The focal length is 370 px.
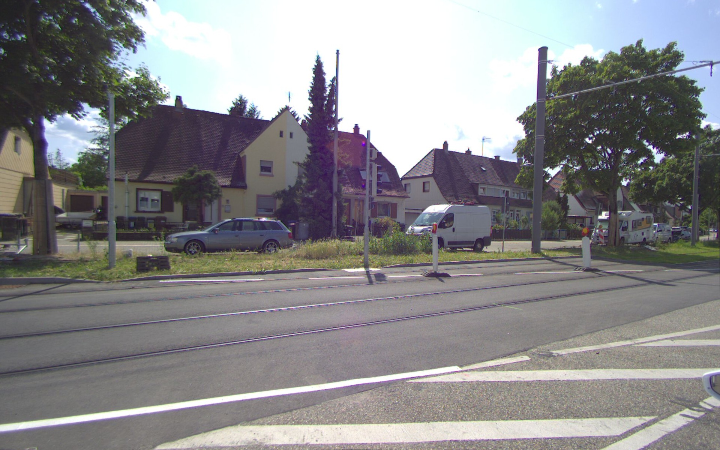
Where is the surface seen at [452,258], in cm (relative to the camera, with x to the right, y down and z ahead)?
(348, 113, 1429)

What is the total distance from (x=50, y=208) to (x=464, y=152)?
4107 centimetres

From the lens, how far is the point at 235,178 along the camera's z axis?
2714 centimetres

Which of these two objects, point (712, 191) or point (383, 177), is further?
point (712, 191)

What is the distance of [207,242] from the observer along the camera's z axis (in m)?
13.4

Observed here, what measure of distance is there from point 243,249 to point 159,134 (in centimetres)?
1857

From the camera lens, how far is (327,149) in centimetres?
2432

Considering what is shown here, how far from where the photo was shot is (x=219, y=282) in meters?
8.35

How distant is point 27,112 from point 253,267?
37.9 ft

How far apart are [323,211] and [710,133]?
133 ft

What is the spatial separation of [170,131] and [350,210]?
14906mm

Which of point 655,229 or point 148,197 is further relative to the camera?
point 655,229

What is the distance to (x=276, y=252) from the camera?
1327cm

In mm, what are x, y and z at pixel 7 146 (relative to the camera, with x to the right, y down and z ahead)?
(-21815, -4778, 22694)

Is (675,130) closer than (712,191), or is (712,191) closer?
(675,130)

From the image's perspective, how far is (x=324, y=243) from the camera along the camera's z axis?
1407 cm

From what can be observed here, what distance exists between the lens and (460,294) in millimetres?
7850

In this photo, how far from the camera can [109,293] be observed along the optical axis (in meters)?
6.97

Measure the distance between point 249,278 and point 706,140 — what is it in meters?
47.6

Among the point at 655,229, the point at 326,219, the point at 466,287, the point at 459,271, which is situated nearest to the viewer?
the point at 466,287

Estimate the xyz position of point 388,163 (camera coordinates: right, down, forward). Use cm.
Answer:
(249, -606, 3613)

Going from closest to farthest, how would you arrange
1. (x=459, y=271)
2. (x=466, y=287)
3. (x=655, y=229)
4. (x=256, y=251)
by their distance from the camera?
1. (x=466, y=287)
2. (x=459, y=271)
3. (x=256, y=251)
4. (x=655, y=229)

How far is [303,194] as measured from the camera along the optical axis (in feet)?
80.8
